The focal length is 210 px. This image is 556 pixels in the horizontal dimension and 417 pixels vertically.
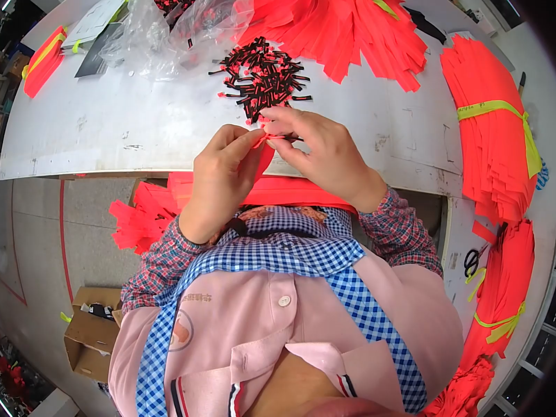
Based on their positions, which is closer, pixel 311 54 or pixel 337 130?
pixel 337 130

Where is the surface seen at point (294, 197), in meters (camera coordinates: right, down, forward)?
(0.037, -0.025, 0.478)

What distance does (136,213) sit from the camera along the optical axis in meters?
0.915

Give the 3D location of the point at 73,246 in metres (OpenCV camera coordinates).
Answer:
(-1.553, 0.293, 1.044)

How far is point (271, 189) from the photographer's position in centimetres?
48.9

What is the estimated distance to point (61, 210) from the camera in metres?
1.065

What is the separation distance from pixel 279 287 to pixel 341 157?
14.2 centimetres

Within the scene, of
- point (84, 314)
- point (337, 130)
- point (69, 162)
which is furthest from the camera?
point (84, 314)

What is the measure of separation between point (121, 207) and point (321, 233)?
97.6cm

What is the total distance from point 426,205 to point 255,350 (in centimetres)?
136.9

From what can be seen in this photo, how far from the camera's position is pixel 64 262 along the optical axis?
107.2 centimetres

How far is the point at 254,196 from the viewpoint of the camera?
0.495 metres

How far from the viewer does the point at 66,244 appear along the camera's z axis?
103.6cm

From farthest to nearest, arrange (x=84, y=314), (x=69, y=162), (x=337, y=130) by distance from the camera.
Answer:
1. (x=84, y=314)
2. (x=69, y=162)
3. (x=337, y=130)

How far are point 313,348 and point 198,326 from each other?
106 millimetres

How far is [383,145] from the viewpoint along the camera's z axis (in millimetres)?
494

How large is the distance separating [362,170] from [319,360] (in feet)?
0.622

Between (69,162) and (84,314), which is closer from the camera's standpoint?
(69,162)

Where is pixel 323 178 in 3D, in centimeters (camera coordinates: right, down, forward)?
(4.9, -3.1, 22.3)

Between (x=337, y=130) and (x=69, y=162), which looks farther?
(x=69, y=162)

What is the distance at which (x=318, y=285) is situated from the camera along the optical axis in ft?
0.663

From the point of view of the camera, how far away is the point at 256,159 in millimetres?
250

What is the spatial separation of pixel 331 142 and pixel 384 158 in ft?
1.264
